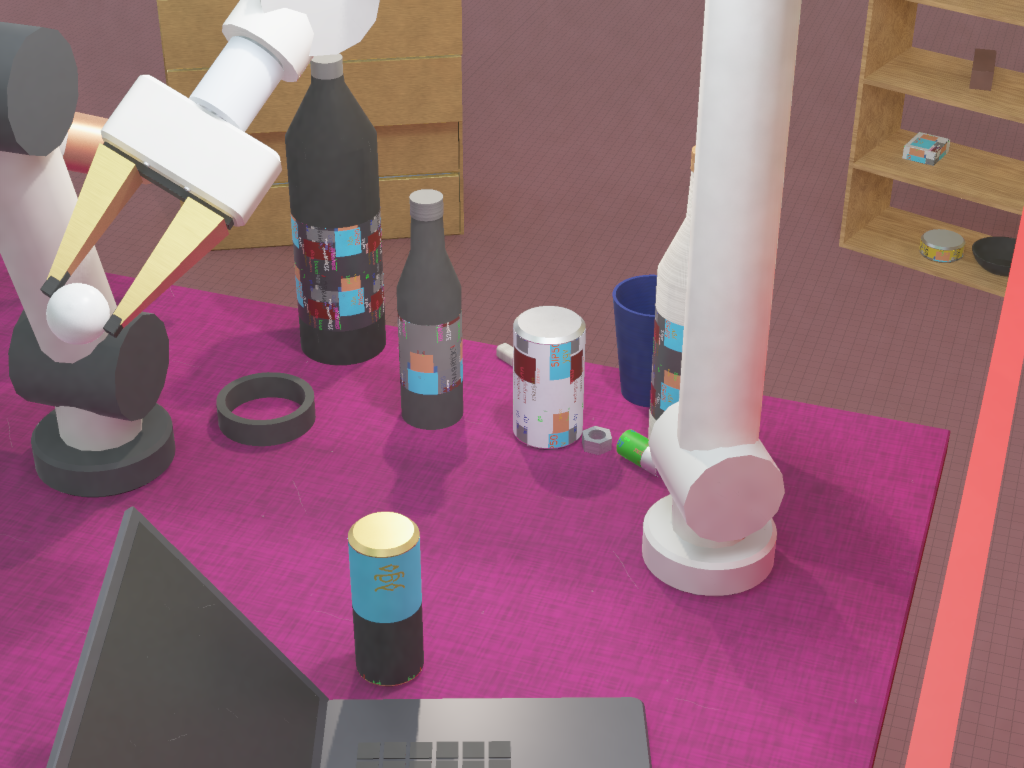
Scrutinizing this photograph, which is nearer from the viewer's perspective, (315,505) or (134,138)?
(134,138)

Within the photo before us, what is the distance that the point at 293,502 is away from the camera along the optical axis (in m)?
1.469

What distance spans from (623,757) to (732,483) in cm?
24.3

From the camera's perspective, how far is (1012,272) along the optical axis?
120.5cm

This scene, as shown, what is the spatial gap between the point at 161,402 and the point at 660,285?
20.13 inches

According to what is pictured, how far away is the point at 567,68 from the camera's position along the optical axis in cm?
409.0

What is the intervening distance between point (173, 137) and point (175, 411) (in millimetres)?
487

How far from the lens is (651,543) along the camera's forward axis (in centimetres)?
136.9

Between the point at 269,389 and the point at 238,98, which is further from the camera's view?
the point at 269,389

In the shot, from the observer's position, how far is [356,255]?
5.262 ft

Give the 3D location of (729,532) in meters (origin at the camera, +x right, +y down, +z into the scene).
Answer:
(0.176, 0.120, 1.333)

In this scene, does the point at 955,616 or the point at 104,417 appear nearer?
the point at 955,616

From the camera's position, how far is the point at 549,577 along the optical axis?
1.381m

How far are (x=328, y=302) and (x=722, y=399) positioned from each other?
497 mm

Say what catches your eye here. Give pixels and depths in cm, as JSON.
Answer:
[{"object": "bottle", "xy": [429, 322], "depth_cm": 150.3}, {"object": "can", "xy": [548, 377], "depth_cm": 149.1}]

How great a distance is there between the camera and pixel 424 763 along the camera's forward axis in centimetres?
118.2

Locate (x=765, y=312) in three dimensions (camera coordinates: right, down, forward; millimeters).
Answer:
(193, -54, 1252)

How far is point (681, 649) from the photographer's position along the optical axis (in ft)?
4.282
